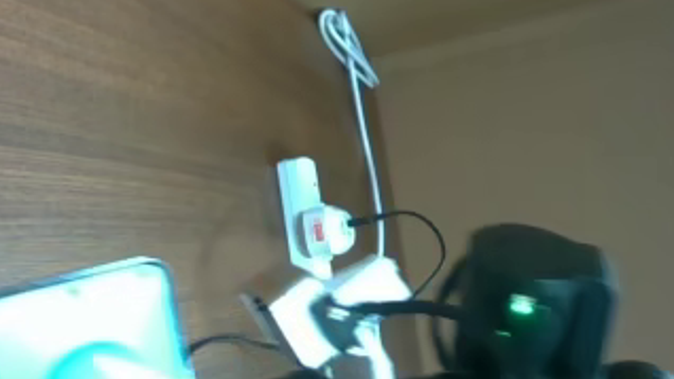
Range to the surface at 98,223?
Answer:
About 44.1 cm
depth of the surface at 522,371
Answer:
About 30.6 cm
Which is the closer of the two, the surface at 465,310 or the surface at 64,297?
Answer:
The surface at 64,297
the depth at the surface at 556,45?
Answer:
About 100.8 cm
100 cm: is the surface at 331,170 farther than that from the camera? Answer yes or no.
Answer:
No
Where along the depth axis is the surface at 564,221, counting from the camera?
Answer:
About 99.8 cm
